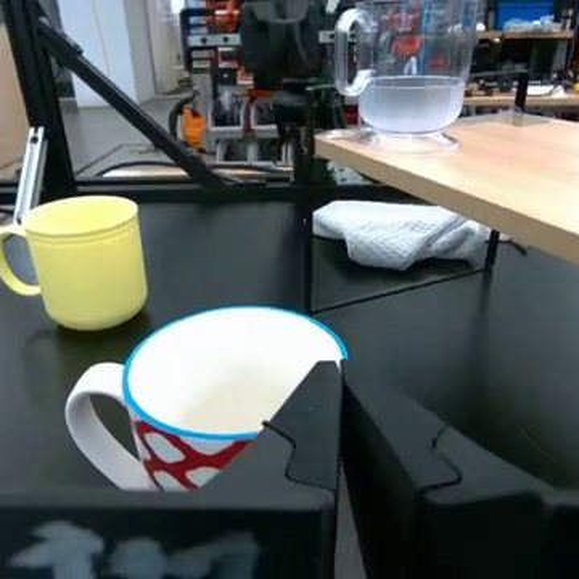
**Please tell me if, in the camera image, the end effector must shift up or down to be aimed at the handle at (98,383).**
Down.

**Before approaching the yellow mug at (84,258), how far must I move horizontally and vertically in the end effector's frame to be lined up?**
Left 0.162 m; down 0.058 m.

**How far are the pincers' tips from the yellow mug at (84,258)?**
0.325 m.

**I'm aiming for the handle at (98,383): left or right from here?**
Left.

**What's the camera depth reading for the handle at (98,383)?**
0.210 m.

